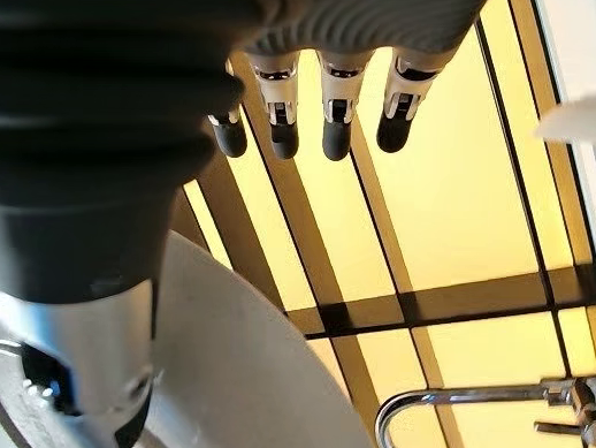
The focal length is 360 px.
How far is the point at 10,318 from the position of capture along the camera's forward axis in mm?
62

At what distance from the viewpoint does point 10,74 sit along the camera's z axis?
0.147 feet

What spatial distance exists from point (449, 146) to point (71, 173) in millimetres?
768

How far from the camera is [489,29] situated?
25.76 inches

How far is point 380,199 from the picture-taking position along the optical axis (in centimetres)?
79.7

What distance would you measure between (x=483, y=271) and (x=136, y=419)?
2.665 feet

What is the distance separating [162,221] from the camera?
0.204 ft

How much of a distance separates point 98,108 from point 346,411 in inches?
5.29

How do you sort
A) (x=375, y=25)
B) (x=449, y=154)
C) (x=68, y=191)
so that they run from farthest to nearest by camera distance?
1. (x=449, y=154)
2. (x=375, y=25)
3. (x=68, y=191)

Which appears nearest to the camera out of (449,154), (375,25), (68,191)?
(68,191)

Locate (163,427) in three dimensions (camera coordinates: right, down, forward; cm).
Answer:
(-4.5, 6.8, 11.6)

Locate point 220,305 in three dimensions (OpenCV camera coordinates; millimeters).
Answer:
(-27, 28, 124)

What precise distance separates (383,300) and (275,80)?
766 mm

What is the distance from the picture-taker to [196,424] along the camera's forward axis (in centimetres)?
11.4

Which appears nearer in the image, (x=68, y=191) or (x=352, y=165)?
(x=68, y=191)

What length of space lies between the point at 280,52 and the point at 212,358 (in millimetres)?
96

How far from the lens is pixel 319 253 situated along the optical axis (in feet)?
2.841

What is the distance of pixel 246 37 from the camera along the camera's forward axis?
2.37 inches

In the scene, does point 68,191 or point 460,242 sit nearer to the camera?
point 68,191

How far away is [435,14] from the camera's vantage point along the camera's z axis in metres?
0.081

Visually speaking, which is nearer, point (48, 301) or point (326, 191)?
point (48, 301)

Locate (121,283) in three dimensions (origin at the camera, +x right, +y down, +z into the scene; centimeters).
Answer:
(-3.1, 1.0, 6.1)

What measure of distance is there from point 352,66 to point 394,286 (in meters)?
0.762
